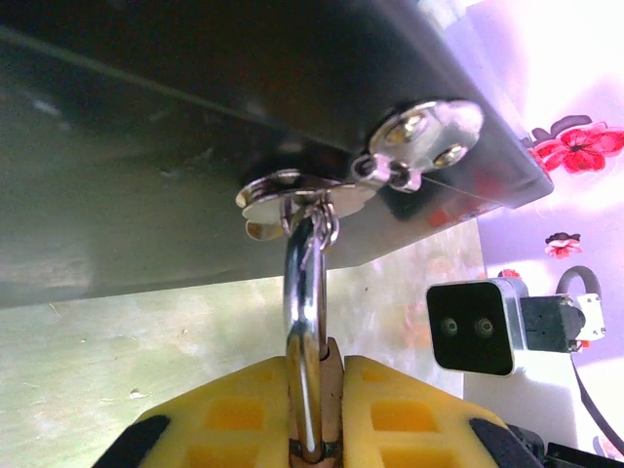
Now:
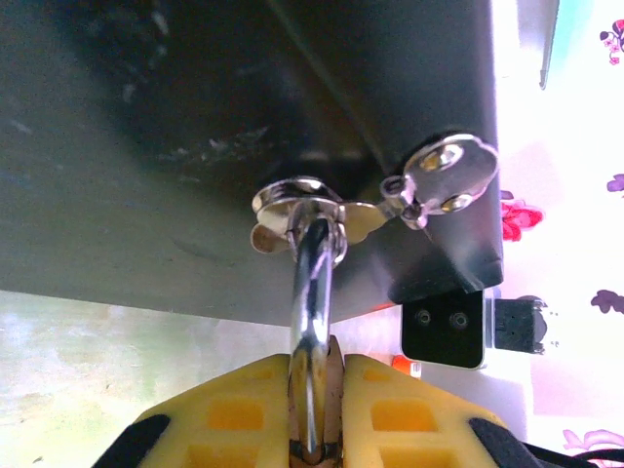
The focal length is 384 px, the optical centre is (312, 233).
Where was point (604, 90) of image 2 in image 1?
out of view
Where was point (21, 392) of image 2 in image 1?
[111, 335]
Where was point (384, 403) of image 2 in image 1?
on the gripper
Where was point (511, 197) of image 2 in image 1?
[588, 121]
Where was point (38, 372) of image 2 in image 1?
[122, 319]
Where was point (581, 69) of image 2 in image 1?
out of view
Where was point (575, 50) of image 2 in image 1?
out of view
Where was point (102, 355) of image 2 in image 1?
[174, 304]
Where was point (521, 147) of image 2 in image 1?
[597, 62]
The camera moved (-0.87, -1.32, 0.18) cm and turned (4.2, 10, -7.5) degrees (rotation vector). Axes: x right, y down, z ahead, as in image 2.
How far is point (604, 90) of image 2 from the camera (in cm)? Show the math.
In image 1: out of view, so can't triangulate
Depth ≈ 57.2 cm
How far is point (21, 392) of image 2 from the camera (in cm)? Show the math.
In image 1: (111, 335)
Lens distortion: small
Without the rotation = (111, 335) rotated by (-4.2, -10, 7.5) degrees = (-6, 344)
Shift in y = 344 - 392 = -48 px
Pixels from centre = 344 - 233 = 111 px
Depth = (focal length × move down - pixels from centre × move ahead) / shift = (384 × (-1.32) - 111 × 0.18) / (-48) = (-506.88 - 19.98) / (-48) = -526.86 / (-48) = 11.0 cm
